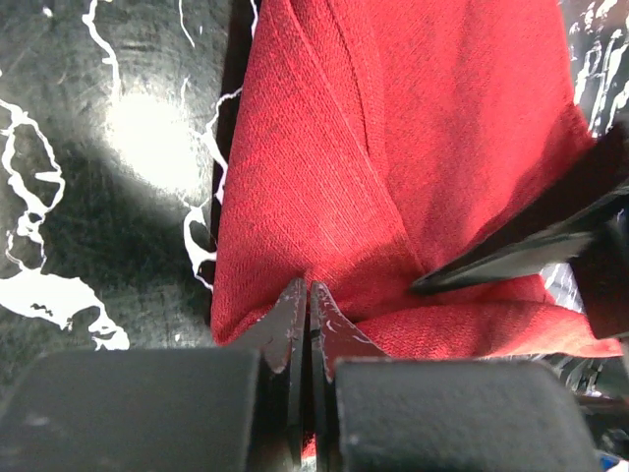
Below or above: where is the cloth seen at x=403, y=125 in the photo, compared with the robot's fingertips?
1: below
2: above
2
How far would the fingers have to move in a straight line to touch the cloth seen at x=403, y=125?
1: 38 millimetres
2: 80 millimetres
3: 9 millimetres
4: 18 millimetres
2
